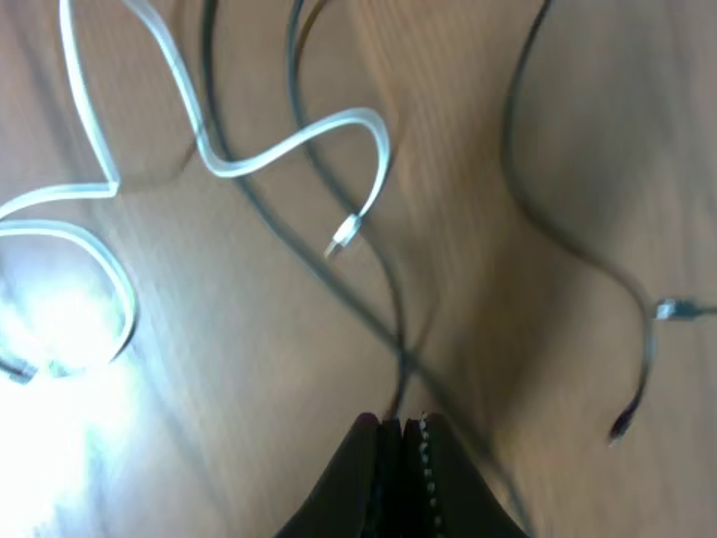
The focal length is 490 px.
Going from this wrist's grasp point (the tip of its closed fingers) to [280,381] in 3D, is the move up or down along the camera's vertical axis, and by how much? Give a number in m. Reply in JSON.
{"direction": "down", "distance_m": 0.040}

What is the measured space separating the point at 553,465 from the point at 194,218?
32.3cm

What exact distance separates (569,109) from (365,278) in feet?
0.68

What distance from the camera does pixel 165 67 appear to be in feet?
0.99

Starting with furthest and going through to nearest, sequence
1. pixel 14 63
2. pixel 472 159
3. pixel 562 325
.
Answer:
pixel 562 325 → pixel 472 159 → pixel 14 63

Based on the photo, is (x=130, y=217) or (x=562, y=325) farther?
(x=562, y=325)

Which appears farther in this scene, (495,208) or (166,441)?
(495,208)

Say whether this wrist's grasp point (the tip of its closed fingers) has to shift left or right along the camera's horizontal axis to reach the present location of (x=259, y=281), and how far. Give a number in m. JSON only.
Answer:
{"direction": "left", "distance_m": 0.070}

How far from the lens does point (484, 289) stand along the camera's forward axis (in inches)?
13.90

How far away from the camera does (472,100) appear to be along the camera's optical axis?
0.34 metres

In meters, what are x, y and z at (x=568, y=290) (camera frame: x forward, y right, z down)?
(0.369, 0.166, 0.017)

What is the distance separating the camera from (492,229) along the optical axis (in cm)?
35.3

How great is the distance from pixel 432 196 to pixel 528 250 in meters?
0.09

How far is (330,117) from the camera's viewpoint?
1.061 ft

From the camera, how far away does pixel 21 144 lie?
0.941 feet

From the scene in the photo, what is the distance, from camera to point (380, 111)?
33.1 centimetres

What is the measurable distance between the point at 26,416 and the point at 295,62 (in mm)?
265

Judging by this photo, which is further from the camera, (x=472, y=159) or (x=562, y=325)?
(x=562, y=325)

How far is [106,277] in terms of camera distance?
0.30 m

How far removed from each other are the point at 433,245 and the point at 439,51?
13.7cm

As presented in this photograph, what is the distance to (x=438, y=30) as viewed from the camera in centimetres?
33.7

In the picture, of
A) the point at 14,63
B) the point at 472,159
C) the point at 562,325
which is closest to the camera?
the point at 14,63

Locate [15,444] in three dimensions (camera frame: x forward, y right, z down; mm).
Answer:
(292, -194, 100)

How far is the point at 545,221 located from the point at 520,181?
0.123ft

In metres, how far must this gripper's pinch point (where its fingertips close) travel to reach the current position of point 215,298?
0.24

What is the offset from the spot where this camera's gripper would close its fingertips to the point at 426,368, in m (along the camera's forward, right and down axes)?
(0.250, 0.041, 0.037)

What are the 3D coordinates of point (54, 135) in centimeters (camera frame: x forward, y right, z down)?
(29.0, -17.2, -7.6)
